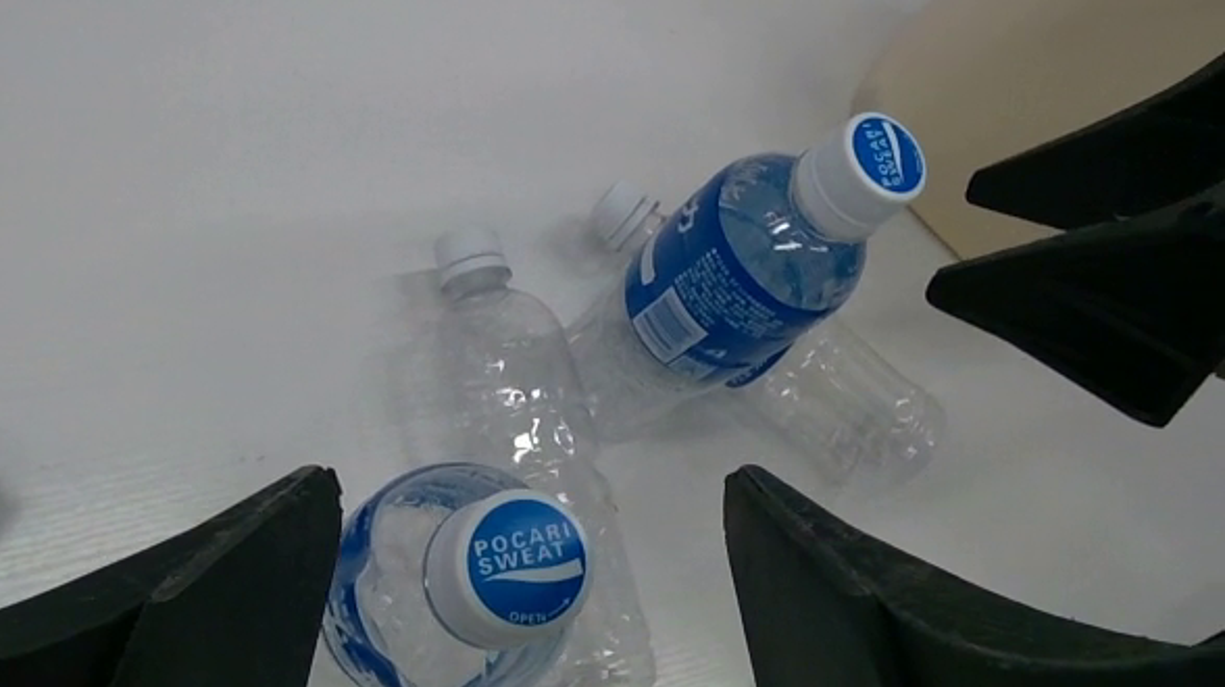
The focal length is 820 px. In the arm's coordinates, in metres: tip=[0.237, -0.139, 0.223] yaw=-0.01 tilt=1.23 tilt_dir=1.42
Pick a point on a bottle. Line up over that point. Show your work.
Bottle: at (459, 583)
Spot straight below the gripper: (513, 486)
Offset right in the picture: about -0.010 m
Offset up in the picture: about -0.019 m
Picture right, in the arm's axes = (cos(yaw), sin(yaw)) = (cos(-0.01), sin(-0.01)) = (1.000, -0.010)
Picture up, in the arm's axes = (-sin(yaw), cos(yaw)) = (0.010, 1.000)
Move = offset right * picture right + offset up * picture up = -0.010 * (1.000, -0.010) + (-0.019) * (0.010, 1.000) = (-0.010, -0.019) m
Target = tip + move = (0.237, -0.139) + (-0.010, -0.019) = (0.227, -0.158) m
Distance to move = sqrt((-0.010)^2 + (-0.019)^2) = 0.021 m
Lined up already (within 0.02 m)? 0.021 >= 0.02, so no
